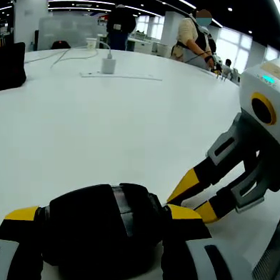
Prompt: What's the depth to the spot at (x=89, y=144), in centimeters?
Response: 21.1 cm

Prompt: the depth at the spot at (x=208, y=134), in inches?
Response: 13.1 in

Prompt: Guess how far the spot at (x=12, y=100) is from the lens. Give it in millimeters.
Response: 237 mm

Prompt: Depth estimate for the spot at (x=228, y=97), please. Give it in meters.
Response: 0.712 m

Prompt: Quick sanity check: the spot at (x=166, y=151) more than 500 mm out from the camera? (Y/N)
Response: N

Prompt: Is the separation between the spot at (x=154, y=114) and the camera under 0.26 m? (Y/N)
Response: N

